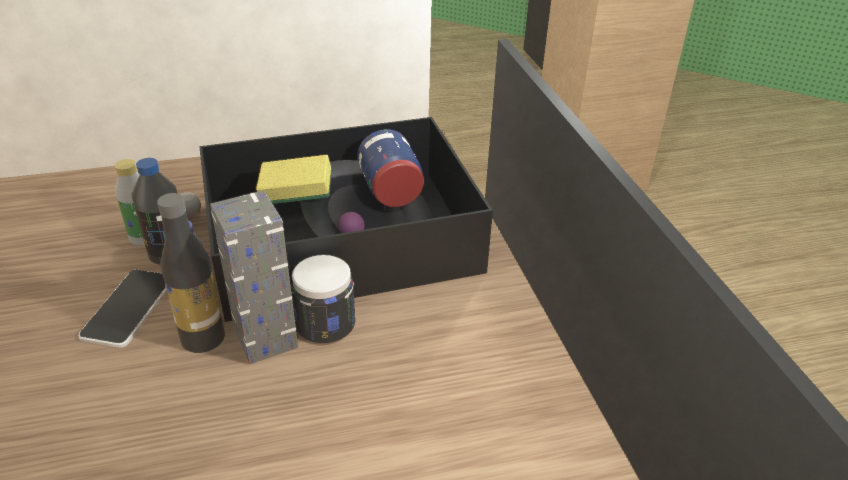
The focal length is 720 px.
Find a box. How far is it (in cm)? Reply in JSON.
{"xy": [256, 274], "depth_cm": 88.4}
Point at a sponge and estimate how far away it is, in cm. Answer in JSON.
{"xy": [296, 179], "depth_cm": 110.1}
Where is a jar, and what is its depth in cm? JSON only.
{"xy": [390, 168], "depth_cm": 110.7}
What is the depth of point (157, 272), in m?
1.110
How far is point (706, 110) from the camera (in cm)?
323.7
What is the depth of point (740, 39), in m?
3.385
